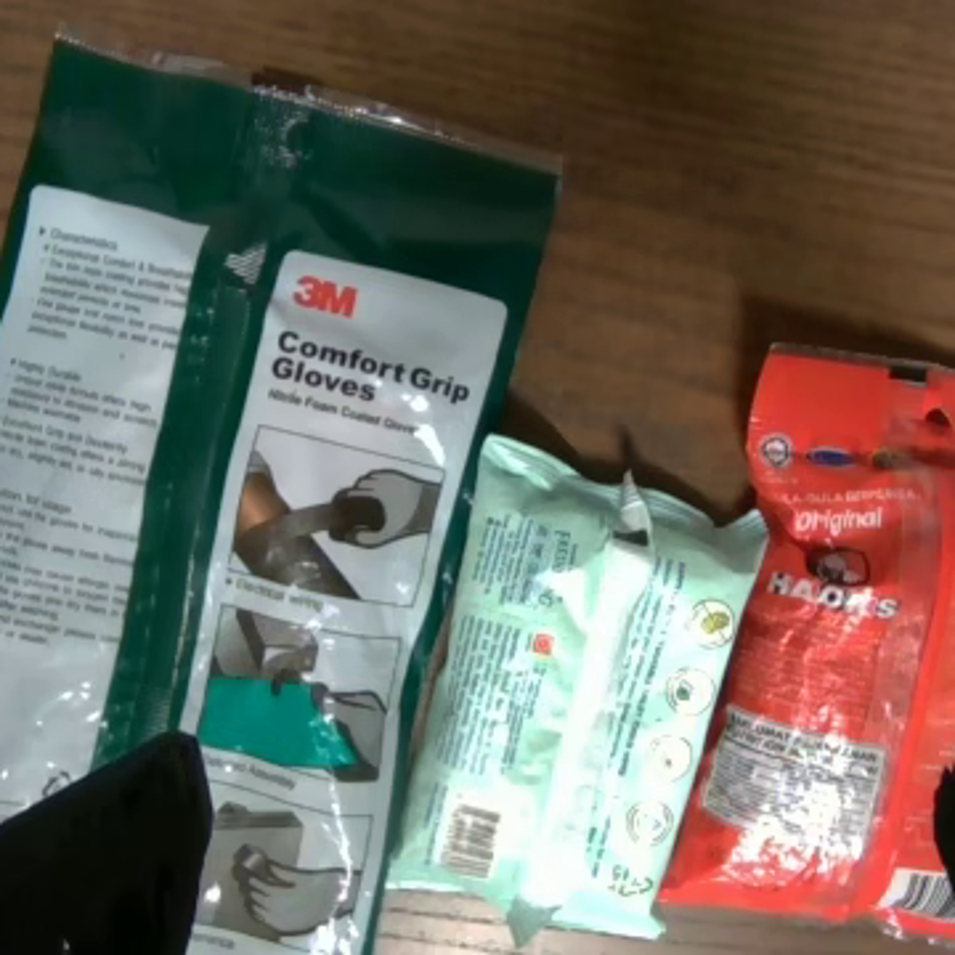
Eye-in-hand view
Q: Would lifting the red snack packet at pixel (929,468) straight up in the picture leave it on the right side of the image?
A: Yes
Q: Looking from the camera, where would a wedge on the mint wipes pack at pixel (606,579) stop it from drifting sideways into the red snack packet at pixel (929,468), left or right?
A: Right
